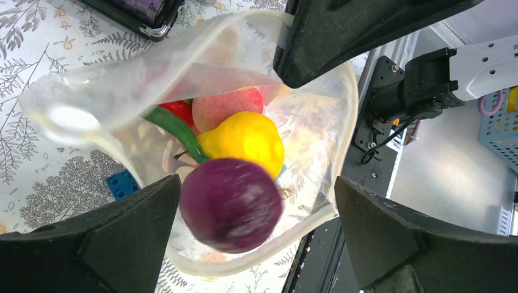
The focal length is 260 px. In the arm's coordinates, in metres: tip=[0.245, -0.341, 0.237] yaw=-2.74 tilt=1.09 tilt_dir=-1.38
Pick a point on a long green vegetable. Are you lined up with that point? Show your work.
Long green vegetable: pixel (160, 117)
Spot straight below the gripper: (246, 183)
Gap right in the picture ≈ -0.051 m
Gap up in the picture ≈ 0.063 m
Picture right, in the arm's axes = (cos(yaw), sin(yaw)) = (cos(-2.74), sin(-2.74)) = (-0.920, -0.391)
Picture up, in the arm's axes = (-sin(yaw), cos(yaw)) = (0.391, -0.920)
Move = gap right × picture right + gap up × picture up = -0.051 × (-0.920, -0.391) + 0.063 × (0.391, -0.920) = (0.072, -0.038) m
New position = tip + move = (0.245, -0.341) + (0.072, -0.038) = (0.317, -0.379) m
Length of the move = √(0.072² + (-0.038)²) = 0.081 m
Lined up (within 0.02 m)? 0.081 ≥ 0.02, so no
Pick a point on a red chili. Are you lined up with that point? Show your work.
Red chili: pixel (178, 108)
Spot straight below the gripper: (246, 183)
Gap right in the picture ≈ -0.034 m
Gap up in the picture ≈ 0.083 m
Picture right, in the arm's axes = (cos(yaw), sin(yaw)) = (cos(-2.74), sin(-2.74)) = (-0.920, -0.391)
Picture up, in the arm's axes = (-sin(yaw), cos(yaw)) = (0.391, -0.920)
Move = gap right × picture right + gap up × picture up = -0.034 × (-0.920, -0.391) + 0.083 × (0.391, -0.920) = (0.064, -0.063) m
New position = tip + move = (0.245, -0.341) + (0.064, -0.063) = (0.309, -0.404) m
Length of the move = √(0.064² + (-0.063)²) = 0.090 m
Lined up (within 0.02 m)? 0.090 ≥ 0.02, so no
